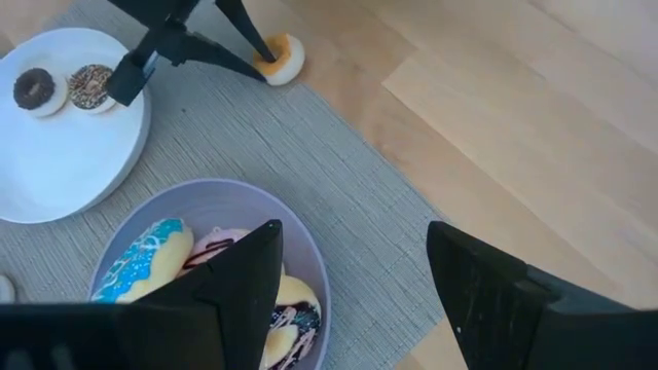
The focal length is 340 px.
Is the pointing axis of your fingers within 4 cm of the orange mini donut at pixel (280, 71)? Write 1 for yes and 0 for no.
=> 0
Nearer to the end effector: the chocolate donut at pixel (35, 83) or the purple plate at pixel (213, 201)? Answer in a sentence.
=> Out of the purple plate at pixel (213, 201) and the chocolate donut at pixel (35, 83), the TCP is closer to the purple plate.
how far ahead along the gripper direction is the white plate at pixel (72, 150)
Answer in a sentence.
=> Measured along the approach axis, the fingertips are short of the white plate at pixel (72, 150) by 22.8 cm.
how much to nudge the hand left or right for the white plate at pixel (72, 150)
Answer in a sentence.
=> The side-to-side move that centers the gripper on the white plate at pixel (72, 150) is 27.0 cm to the left.
How far forward is the orange mini donut at pixel (280, 71), measured from the fingertips along where the gripper points? Answer in a sentence.
=> For the fingertips to be even with the orange mini donut at pixel (280, 71), the arm must advance 22.1 cm.
